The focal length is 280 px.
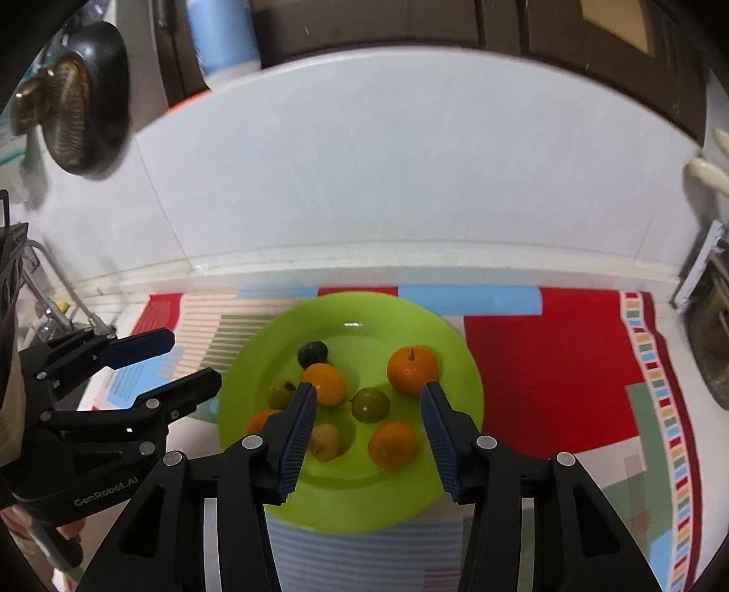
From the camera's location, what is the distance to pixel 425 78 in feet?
0.50

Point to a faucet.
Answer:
(72, 291)

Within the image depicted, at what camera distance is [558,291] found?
0.26m

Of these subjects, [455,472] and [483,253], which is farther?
[483,253]

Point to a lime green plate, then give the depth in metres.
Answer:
(437, 328), 0.242 metres

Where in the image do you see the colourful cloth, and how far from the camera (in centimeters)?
[551, 364], 21.7 centimeters

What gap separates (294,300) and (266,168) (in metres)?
0.14

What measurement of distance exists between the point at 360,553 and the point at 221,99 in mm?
372

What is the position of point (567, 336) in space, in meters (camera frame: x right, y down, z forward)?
(0.200, 0.024, 0.231)

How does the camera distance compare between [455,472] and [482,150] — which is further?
[482,150]

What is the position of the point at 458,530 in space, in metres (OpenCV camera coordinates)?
(0.061, 0.149, 0.142)

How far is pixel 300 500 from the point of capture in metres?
0.16

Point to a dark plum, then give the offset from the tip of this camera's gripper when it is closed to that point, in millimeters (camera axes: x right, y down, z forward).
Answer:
(313, 354), offset (-47, -2, 100)

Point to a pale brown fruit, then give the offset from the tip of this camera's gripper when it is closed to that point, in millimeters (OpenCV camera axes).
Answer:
(326,441), offset (-30, 51, 46)

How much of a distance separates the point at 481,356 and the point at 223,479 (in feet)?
0.74

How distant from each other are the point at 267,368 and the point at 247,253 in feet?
0.46

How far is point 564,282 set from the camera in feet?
0.83

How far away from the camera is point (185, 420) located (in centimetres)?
21.7

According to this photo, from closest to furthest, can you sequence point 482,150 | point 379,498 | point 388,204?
point 379,498, point 482,150, point 388,204

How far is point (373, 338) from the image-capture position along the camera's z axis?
25.6 centimetres

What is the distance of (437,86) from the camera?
15.6cm

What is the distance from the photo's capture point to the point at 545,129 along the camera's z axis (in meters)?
0.16
